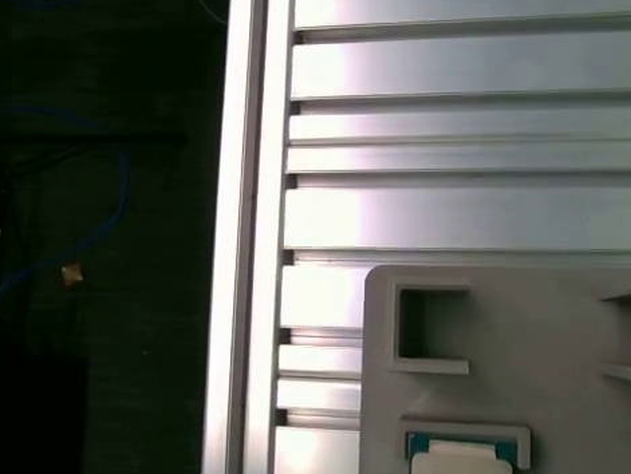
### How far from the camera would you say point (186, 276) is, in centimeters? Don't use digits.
one hundred nineteen centimetres

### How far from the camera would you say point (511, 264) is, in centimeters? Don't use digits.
twenty-five centimetres

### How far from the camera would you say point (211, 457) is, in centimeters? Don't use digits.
twenty-six centimetres

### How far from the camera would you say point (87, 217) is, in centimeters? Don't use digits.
one hundred twenty-four centimetres

